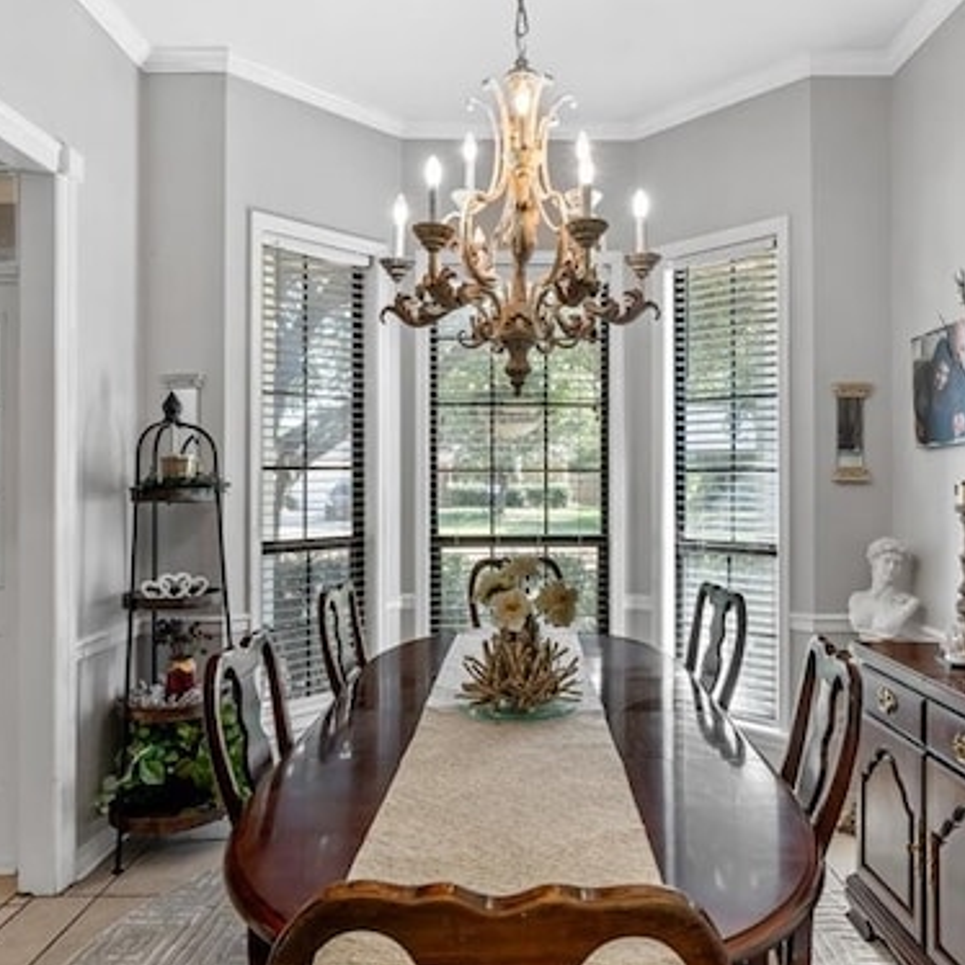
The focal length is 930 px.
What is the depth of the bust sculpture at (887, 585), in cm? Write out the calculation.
Edges: (885, 536), (885, 640)
True span ~ 40.0 cm
Apparent span = 640 - 536 = 104 px
Distance = focal length * true span / apparent span = 930 * 40.0 / 104 = 357.7 cm
